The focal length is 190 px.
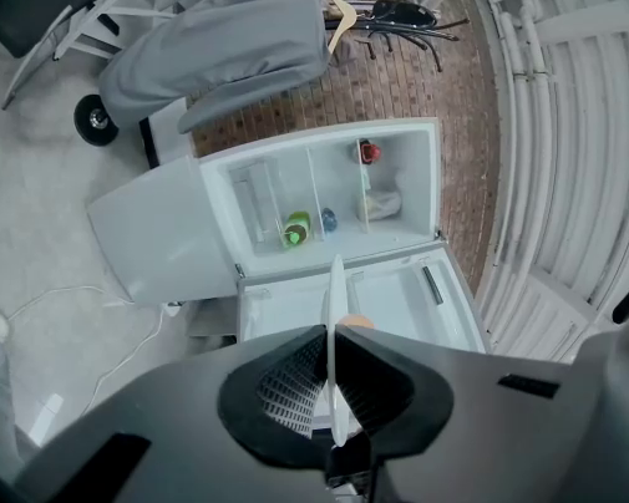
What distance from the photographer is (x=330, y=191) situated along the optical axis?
1003 millimetres

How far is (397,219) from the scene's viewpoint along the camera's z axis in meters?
0.855

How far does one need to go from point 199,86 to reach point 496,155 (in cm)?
189.8

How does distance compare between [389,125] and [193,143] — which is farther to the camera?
[193,143]

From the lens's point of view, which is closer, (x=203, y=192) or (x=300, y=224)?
(x=203, y=192)

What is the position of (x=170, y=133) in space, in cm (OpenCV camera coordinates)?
(-88.0, -67.4, 85.2)

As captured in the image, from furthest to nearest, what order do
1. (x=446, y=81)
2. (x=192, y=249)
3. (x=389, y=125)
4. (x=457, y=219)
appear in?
(x=457, y=219) → (x=446, y=81) → (x=192, y=249) → (x=389, y=125)

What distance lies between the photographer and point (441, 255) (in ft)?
1.916

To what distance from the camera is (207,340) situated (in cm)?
125.8

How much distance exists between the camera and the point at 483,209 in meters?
1.169

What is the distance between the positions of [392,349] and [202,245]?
660mm

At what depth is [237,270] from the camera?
0.703 meters

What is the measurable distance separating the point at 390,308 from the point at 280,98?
1.148 meters

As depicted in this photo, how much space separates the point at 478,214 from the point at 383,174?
40.58 inches

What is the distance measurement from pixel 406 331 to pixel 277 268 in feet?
1.667

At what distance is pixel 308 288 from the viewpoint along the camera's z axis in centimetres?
62.8

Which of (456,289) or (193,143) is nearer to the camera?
(456,289)

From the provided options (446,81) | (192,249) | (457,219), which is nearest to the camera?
(192,249)

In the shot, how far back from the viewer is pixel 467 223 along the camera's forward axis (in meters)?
1.221

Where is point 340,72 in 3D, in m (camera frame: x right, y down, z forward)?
(0.127, -1.001, 0.781)

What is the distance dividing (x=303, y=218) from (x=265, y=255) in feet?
0.797

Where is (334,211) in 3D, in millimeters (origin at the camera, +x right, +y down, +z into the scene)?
(113, -234, 1057)

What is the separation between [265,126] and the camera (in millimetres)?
916
